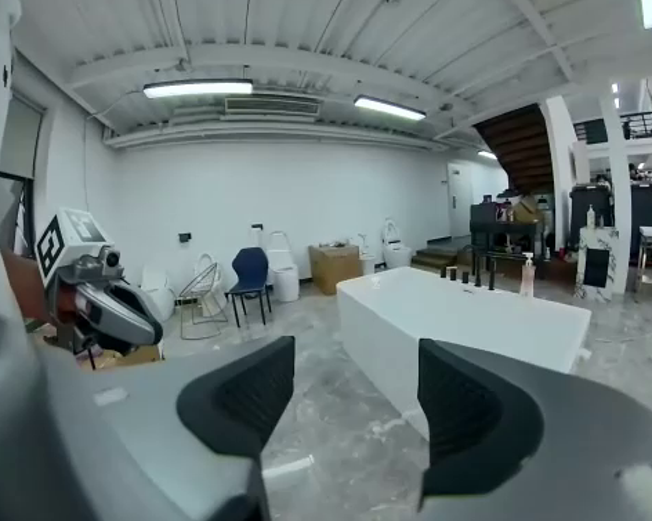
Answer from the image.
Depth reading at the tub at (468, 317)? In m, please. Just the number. 0.91
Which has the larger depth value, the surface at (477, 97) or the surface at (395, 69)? surface at (477, 97)
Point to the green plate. Not in the image.
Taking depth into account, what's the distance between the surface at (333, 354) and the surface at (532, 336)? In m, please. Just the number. 1.40
